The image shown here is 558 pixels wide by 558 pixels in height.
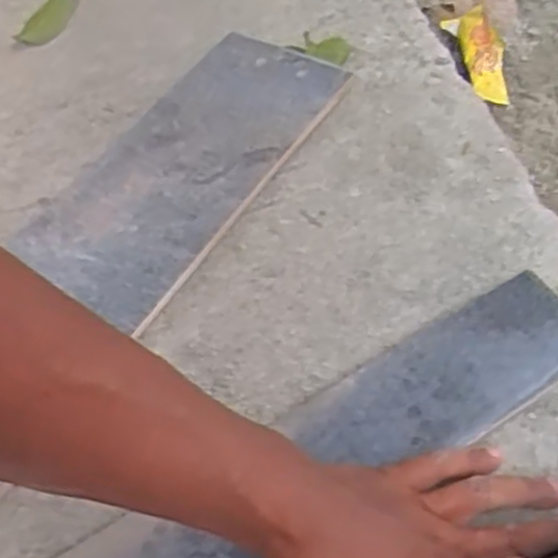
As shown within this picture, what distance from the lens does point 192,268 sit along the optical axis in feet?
1.68

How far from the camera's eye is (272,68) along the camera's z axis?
1.992ft

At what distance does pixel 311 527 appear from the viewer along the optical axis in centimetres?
32.7

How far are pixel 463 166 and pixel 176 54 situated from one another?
0.26 m

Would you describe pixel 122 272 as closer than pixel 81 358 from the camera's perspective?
No

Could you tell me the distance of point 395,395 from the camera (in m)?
0.45

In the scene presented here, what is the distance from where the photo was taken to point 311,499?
1.095 feet

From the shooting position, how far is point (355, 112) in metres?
0.59

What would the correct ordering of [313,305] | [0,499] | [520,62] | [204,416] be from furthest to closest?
1. [520,62]
2. [313,305]
3. [0,499]
4. [204,416]

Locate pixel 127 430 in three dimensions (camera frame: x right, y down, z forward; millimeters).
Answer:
(-57, 57, 300)

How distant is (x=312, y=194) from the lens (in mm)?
549

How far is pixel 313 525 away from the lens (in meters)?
0.33

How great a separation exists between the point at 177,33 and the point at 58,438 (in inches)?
18.32

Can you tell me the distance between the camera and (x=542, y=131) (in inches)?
27.01

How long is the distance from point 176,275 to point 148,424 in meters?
0.21

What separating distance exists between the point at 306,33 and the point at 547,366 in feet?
1.10

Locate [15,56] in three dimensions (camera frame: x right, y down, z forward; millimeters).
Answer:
(-225, -190, 669)

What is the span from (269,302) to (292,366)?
51 mm

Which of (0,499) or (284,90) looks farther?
(284,90)

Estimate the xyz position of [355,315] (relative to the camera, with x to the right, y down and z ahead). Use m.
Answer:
(0.048, 0.023, 0.493)

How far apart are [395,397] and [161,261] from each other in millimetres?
175

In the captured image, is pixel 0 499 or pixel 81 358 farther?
pixel 0 499

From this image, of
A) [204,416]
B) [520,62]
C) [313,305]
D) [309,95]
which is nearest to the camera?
[204,416]
